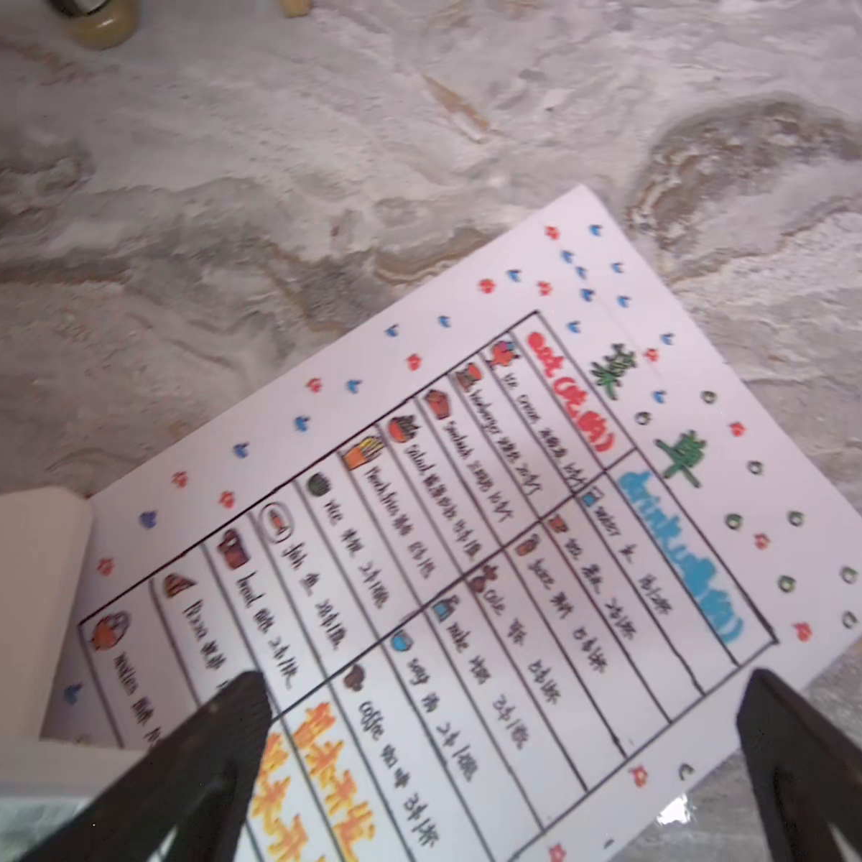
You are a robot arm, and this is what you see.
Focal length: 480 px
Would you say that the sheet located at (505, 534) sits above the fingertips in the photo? Yes
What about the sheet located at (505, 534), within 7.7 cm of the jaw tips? No
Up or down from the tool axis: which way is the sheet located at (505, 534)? Down
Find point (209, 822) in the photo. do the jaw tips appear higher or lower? Higher
